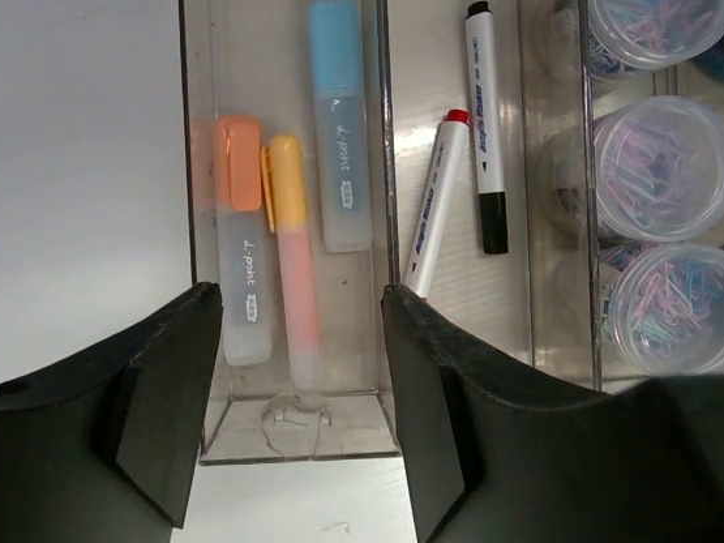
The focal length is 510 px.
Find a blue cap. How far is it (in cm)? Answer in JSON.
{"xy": [334, 17], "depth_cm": 23.6}
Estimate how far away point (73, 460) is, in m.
0.06
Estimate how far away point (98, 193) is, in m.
0.26
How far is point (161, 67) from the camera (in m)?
0.25
